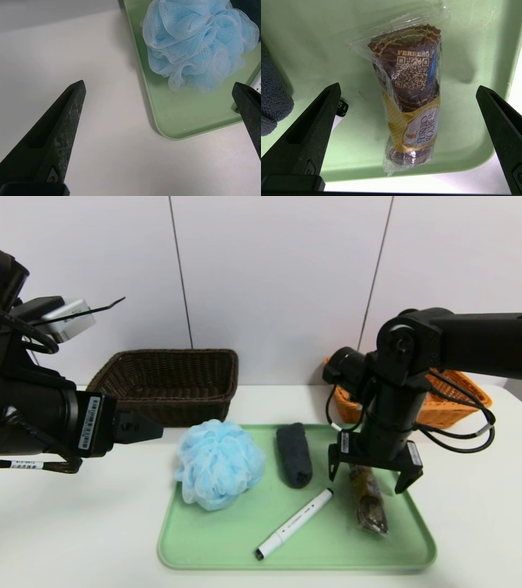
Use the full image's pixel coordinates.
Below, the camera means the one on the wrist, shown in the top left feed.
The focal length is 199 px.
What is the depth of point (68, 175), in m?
0.292
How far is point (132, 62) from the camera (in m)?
0.316
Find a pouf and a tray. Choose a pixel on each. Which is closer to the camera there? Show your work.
Pouf: at (195, 36), depth ≈ 21.3 cm
Tray: at (192, 117), depth ≈ 31.6 cm
Compare the depths: 21.3 < 31.6
Closer to the camera: pouf
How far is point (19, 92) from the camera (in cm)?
29.5
